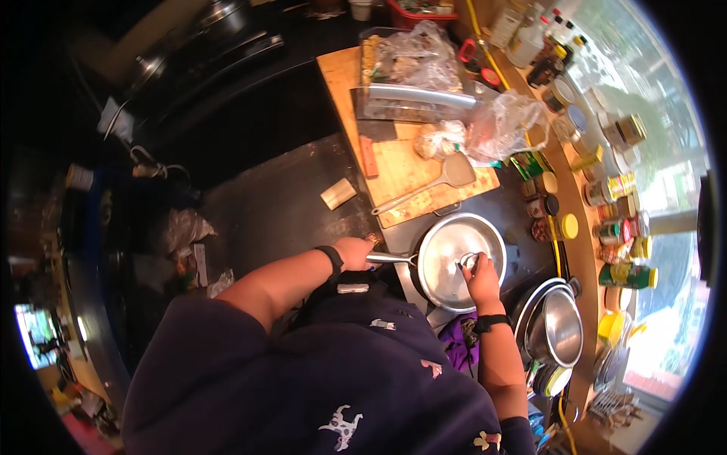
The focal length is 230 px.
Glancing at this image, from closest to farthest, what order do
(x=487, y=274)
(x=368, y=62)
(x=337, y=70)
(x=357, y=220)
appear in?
(x=487, y=274) < (x=368, y=62) < (x=337, y=70) < (x=357, y=220)

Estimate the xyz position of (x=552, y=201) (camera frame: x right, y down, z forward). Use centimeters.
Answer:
(58.6, -8.6, 52.5)

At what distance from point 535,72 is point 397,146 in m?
0.530

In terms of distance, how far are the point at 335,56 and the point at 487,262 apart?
0.796 metres

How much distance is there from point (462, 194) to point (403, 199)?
7.29 inches

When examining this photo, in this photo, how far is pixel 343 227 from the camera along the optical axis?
52.87 inches

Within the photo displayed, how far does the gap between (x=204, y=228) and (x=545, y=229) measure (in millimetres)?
1771

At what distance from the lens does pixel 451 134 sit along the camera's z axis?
536mm

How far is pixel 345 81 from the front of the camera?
0.643m

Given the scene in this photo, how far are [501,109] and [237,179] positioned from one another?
1.487 m

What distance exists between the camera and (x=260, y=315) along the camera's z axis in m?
0.242

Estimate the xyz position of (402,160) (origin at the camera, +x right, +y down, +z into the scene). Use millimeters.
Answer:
(118, -194, 628)

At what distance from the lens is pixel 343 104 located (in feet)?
2.077

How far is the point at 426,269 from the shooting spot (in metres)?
0.662

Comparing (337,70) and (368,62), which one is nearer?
(368,62)

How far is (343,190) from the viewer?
1325 millimetres

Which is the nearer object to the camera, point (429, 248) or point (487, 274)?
point (487, 274)

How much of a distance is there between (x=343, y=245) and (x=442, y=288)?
32.8 cm

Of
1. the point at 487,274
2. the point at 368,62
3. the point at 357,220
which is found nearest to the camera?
the point at 487,274

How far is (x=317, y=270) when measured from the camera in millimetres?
365

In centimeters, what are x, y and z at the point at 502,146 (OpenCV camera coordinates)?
(40.0, -23.4, 53.4)

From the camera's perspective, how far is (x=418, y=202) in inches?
24.30

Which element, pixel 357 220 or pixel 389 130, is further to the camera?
pixel 357 220
